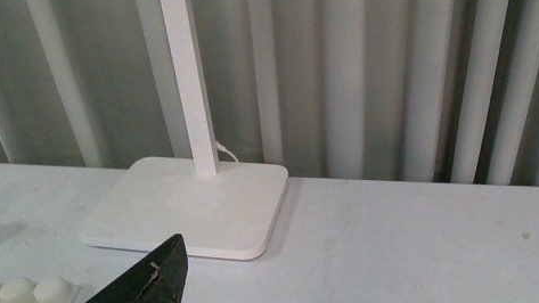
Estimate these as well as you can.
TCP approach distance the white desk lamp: 0.341 metres.
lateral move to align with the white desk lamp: Left 0.127 metres.
